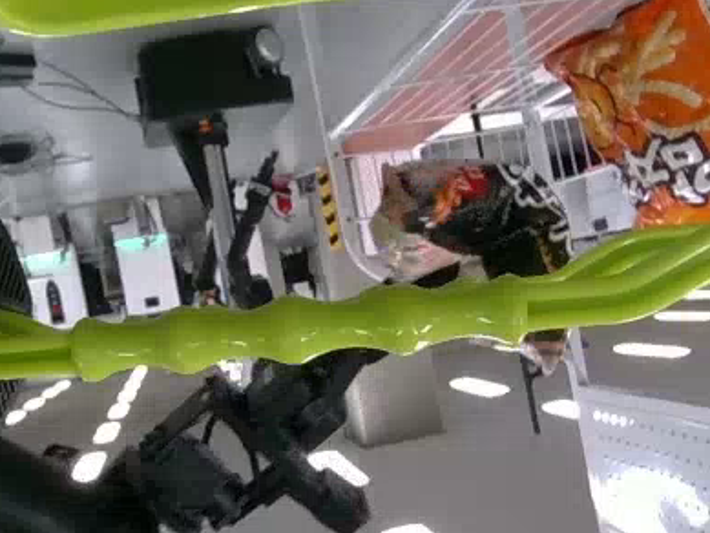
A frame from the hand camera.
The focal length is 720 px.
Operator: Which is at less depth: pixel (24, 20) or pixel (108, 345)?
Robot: Pixel (108, 345)
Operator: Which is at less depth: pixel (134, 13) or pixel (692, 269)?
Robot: Pixel (692, 269)
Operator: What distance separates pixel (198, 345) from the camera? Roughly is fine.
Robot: Around 15 cm
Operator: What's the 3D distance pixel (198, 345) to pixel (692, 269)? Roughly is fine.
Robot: Around 11 cm
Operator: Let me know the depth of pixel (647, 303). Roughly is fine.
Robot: Around 16 cm
